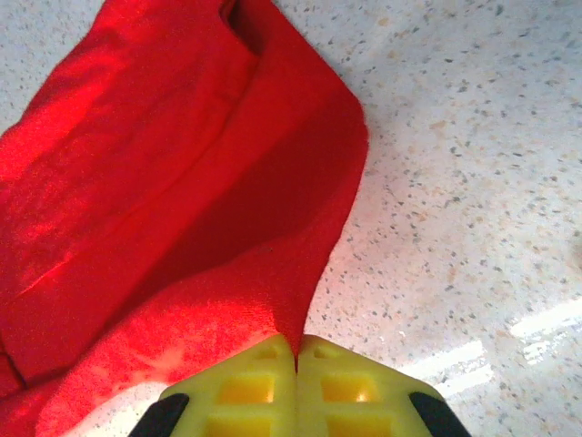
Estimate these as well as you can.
The distance between the lens and the point at (66, 419) is 32.2 centimeters.
The distance between the lens and the point at (465, 211) is 17.7 centimeters.
The difference in camera distance, the point at (45, 362) minus the point at (149, 384), is 4.8 centimeters.
Relative to the camera, the point at (58, 217) sits at a depth of 28.9 centimeters.
Straight-line distance, the point at (51, 227) to the point at (78, 173): 5.8 centimeters.
Measured from the camera, the point at (51, 227) is 29.5 centimeters away.
The vector from the point at (58, 217) to the point at (149, 384) has a length of 15.4 centimeters.
